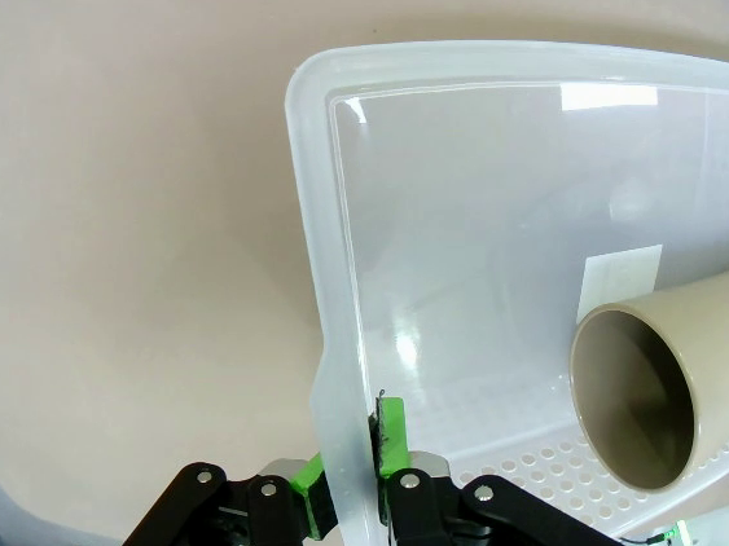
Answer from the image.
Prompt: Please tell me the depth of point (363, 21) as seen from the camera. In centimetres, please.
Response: Roughly 18.3 centimetres

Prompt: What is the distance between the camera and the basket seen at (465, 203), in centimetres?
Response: Roughly 18.3 centimetres

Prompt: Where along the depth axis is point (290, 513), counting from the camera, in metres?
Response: Roughly 0.092 metres

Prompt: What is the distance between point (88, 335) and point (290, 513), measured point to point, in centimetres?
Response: Roughly 24.2 centimetres

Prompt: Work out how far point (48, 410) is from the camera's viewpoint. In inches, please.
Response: Roughly 12.2 inches

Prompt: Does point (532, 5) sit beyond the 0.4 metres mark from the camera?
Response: No

